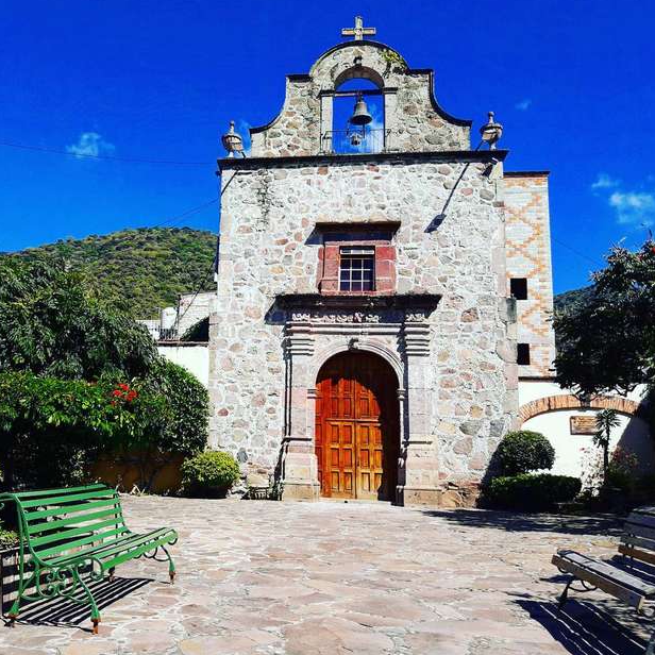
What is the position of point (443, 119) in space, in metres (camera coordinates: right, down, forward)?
(2.57, -4.59, 13.30)

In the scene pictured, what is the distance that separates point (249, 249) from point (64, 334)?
23.3ft

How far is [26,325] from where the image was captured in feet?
20.4

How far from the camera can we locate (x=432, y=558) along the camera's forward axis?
674cm

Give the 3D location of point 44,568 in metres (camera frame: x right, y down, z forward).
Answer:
(-1.96, 1.67, 4.19)

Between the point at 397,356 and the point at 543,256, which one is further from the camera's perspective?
the point at 543,256

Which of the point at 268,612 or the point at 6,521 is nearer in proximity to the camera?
the point at 268,612

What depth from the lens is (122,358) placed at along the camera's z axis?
23.6 feet

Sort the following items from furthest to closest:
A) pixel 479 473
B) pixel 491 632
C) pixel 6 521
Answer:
pixel 479 473 > pixel 6 521 > pixel 491 632

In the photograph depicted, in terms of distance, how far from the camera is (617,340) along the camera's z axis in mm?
9067

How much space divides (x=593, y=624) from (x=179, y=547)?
14.7 feet

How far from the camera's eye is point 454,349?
12.5m

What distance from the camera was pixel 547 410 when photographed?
505 inches

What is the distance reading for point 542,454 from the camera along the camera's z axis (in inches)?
453

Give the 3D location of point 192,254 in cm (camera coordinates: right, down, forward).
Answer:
(-961, -521, 4310)

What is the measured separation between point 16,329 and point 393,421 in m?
8.00

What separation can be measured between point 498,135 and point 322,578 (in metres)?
10.5

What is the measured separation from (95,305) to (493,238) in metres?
8.72

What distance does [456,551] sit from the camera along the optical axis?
721 cm

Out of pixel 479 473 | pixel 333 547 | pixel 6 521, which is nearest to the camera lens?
pixel 6 521

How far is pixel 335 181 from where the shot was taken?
13303mm

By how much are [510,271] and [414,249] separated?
5504 millimetres
